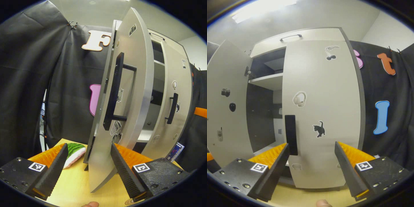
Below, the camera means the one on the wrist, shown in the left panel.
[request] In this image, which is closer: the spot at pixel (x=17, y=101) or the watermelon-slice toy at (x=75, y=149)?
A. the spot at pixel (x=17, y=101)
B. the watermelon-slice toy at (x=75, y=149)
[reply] A.
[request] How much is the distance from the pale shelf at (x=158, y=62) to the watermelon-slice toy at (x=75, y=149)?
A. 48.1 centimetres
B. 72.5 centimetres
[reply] B.
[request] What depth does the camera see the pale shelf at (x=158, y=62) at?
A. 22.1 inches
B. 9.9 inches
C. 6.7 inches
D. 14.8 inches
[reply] D.
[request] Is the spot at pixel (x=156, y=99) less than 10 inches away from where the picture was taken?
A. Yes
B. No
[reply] B.
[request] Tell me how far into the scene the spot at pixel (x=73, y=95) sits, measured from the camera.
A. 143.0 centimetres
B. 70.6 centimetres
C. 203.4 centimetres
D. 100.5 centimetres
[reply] B.
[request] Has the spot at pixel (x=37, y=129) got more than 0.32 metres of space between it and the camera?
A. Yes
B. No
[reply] A.
